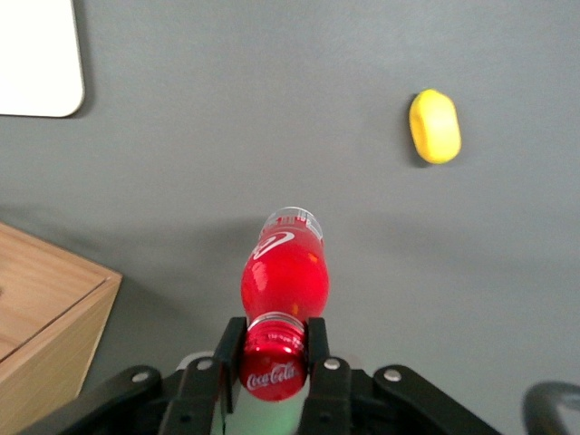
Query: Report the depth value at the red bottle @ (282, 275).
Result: 6.9 inches
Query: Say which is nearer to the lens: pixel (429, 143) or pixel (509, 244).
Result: Pixel (429, 143)
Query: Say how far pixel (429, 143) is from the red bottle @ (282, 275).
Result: 11.5 inches
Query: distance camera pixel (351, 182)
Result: 17.7 inches
